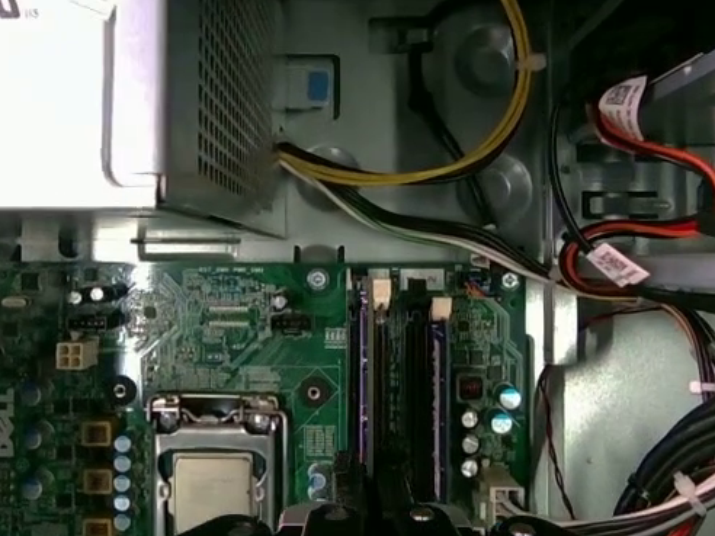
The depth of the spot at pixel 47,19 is 7.7 cm.
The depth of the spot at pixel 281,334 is 21.9 cm.
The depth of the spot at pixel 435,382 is 21.0 cm.
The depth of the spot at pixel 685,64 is 14.6 cm.
